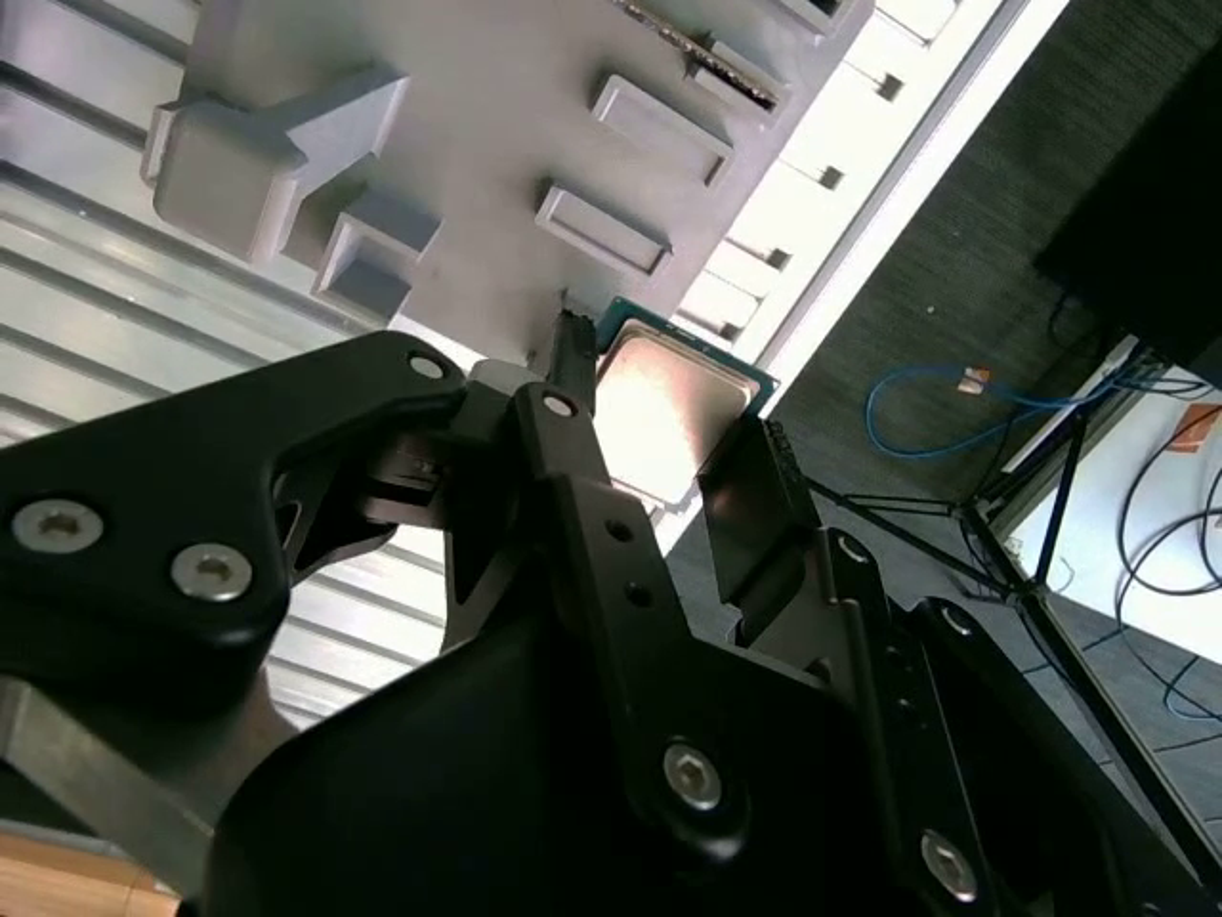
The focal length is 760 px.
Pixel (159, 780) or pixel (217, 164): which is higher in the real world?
It's pixel (159, 780).
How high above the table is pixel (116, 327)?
It's 0 inches up.
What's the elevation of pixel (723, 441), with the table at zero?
It's 8 inches up.
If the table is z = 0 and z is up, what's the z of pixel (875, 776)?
Its height is 11 inches.
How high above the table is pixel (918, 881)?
Its height is 11 inches.
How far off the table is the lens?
It's 13 inches up.
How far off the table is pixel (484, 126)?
Its height is 0 inches.
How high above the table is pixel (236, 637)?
It's 11 inches up.
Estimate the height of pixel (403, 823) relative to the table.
It's 12 inches up.
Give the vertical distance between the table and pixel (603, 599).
It's 11 inches up.
